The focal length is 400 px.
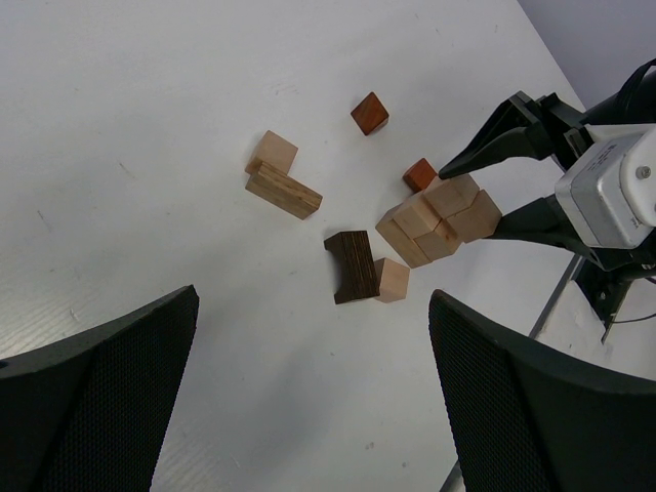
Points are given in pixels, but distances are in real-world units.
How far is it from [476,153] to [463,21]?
16.00 inches

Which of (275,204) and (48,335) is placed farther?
(275,204)

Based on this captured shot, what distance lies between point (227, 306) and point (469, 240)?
212mm

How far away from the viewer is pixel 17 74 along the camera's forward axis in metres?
0.278

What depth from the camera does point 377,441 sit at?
34.4cm

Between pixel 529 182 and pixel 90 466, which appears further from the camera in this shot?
pixel 529 182

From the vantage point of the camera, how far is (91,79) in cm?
30.3

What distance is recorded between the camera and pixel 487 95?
22.35 inches

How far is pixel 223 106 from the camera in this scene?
0.354 metres

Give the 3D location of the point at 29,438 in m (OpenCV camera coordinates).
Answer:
(-0.051, 0.032, 0.067)

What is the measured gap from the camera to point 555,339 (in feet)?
1.617

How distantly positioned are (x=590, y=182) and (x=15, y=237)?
1.079 feet

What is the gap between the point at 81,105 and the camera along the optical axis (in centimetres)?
29.4

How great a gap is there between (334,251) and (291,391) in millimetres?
121

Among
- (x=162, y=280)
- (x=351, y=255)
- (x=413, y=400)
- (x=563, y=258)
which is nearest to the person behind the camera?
(x=162, y=280)

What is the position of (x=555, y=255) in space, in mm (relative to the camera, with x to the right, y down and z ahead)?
(314, 10, 547)

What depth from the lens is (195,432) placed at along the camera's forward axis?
27.6cm
